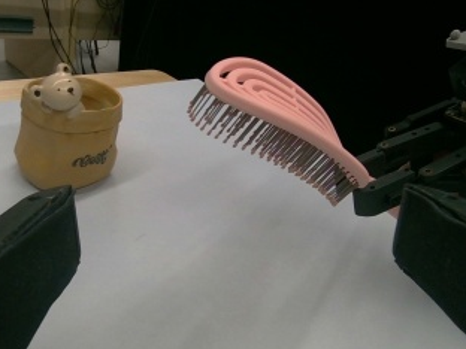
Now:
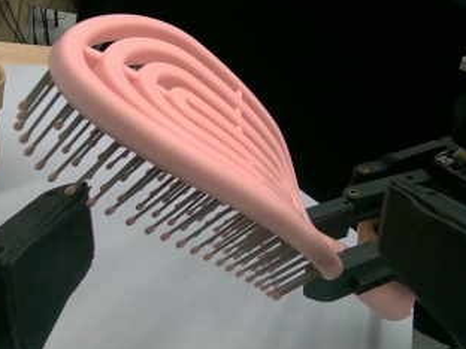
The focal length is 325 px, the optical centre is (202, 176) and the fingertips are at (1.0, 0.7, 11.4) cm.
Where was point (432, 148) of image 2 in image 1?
[443, 106]
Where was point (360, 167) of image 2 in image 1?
[389, 128]
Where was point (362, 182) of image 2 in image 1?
[390, 137]
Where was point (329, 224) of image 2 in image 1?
[368, 165]
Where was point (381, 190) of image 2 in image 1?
[406, 139]
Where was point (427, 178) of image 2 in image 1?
[440, 127]
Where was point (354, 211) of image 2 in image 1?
[386, 157]
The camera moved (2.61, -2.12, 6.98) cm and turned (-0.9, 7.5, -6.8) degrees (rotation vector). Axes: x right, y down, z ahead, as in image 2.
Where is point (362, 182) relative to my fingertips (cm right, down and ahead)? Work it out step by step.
Same point in image 1: (390, 137)
Lens distortion: small
With the camera's turn undone = (390, 137) rotated by (0.9, -7.5, 6.8) degrees = (341, 153)
Shift in y = 153 − 182 = -29 px
Pixels from centre = 153 − 176 = -23 px
Depth = (focal length × move down − pixels from centre × move ahead) / shift = (325 × (-2.12) − (-23) × 6.98) / (-29) = (-689 − (-160.54)) / (-29) = -528.46 / (-29) = 18.2 cm
Right of the camera = (x − centre x) × depth / focal length = (362 − 202) × 18.2 / 325 = 9.0 cm
Down from the camera = (y − centre y) × depth / focal length = (182 − 176) × 18.2 / 325 = 0.3 cm
Offset = (right, down, depth) − fingertips = (9.0, 0.3, 18.2) − (1.0, 0.7, 11.4) = (8.0, -0.4, 6.8) cm
Between the fingers? no
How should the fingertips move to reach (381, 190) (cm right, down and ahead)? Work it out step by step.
Same point in image 1: (406, 139)
Lens distortion: small
With the camera's turn undone = (406, 139) rotated by (0.9, -7.5, 6.8) degrees = (354, 157)
Shift in y = 157 − 190 = -33 px
Pixels from centre = 157 − 176 = -19 px
Depth = (focal length × move down − pixels from centre × move ahead) / shift = (325 × (-2.12) − (-19) × 6.98) / (-33) = (-689 − (-132.62)) / (-33) = -556.38 / (-33) = 16.9 cm
Right of the camera = (x − centre x) × depth / focal length = (381 − 202) × 16.9 / 325 = 9.3 cm
Down from the camera = (y − centre y) × depth / focal length = (190 − 176) × 16.9 / 325 = 0.7 cm
Offset = (right, down, depth) − fingertips = (9.3, 0.7, 16.9) − (1.0, 0.7, 11.4) = (8.3, 0.0, 5.5) cm
Between the fingers? no
